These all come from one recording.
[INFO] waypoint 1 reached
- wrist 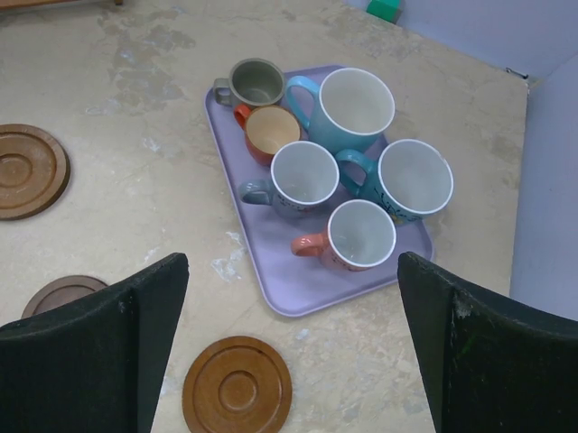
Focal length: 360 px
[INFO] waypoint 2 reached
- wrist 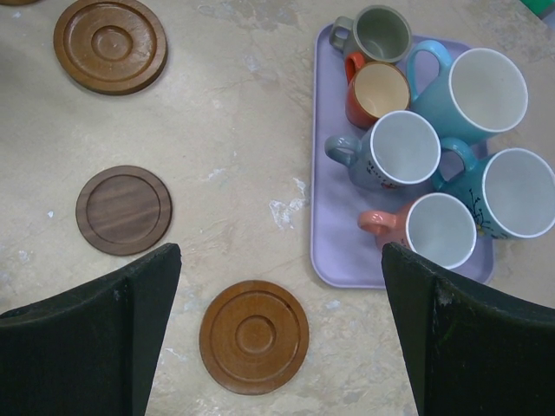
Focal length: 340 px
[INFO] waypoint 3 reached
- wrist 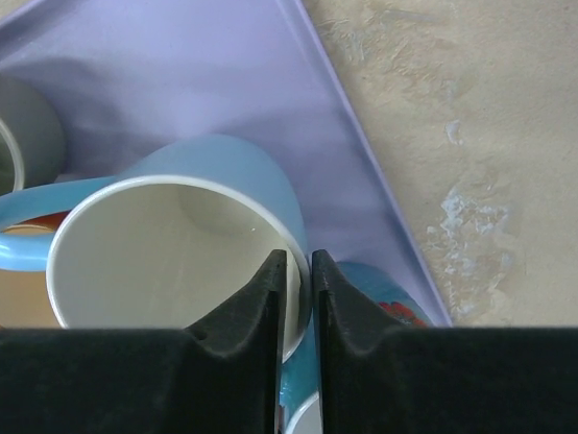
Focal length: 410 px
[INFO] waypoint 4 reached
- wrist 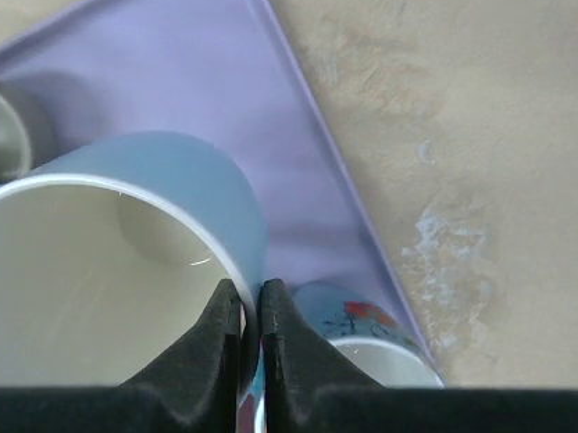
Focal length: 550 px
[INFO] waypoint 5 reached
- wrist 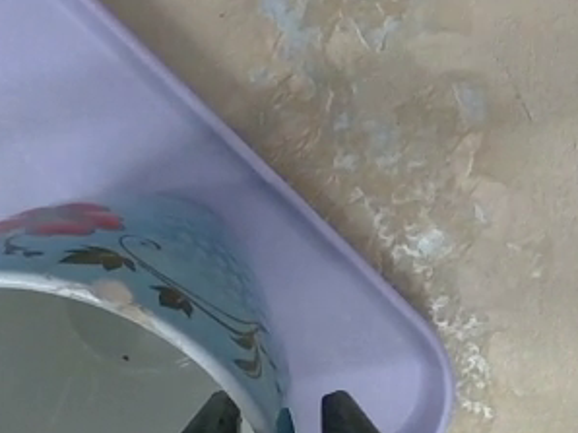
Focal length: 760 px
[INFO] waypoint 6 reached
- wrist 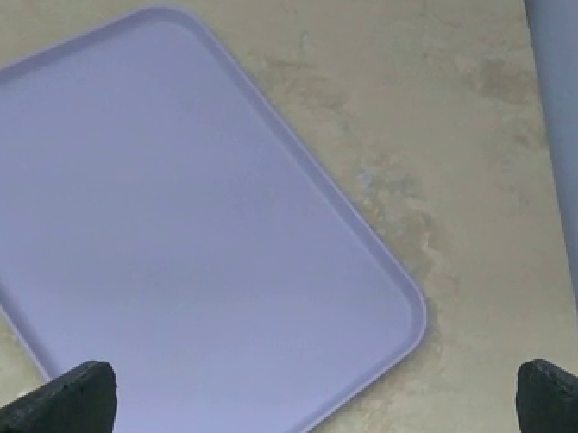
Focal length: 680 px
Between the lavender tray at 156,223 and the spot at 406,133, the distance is 0.199 metres.
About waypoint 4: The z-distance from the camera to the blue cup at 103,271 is 0.190 metres.
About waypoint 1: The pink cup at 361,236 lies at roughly 0.391 metres from the camera.
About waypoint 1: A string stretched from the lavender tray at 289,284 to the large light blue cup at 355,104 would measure 0.219 metres.
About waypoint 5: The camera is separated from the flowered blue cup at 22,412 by 0.173 metres.
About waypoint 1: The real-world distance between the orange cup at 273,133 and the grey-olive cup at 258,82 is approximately 0.092 metres.
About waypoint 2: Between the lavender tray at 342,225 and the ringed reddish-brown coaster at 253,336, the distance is 0.149 metres.
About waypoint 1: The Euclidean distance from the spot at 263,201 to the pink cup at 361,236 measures 0.114 metres.
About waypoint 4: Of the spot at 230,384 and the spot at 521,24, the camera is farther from the spot at 521,24.
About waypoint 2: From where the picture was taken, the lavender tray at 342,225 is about 0.376 metres away.
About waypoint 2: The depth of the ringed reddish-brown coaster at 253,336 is 0.339 metres.
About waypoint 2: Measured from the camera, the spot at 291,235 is 0.367 metres away.
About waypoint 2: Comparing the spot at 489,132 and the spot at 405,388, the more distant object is the spot at 405,388.
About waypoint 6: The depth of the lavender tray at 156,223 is 0.442 metres.
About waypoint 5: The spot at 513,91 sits 0.205 metres from the camera.
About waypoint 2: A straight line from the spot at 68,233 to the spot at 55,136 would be 0.099 metres long.
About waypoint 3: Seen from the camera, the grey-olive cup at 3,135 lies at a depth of 0.158 metres.
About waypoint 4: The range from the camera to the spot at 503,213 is 0.320 metres.
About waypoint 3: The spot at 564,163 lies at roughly 0.225 metres from the camera.
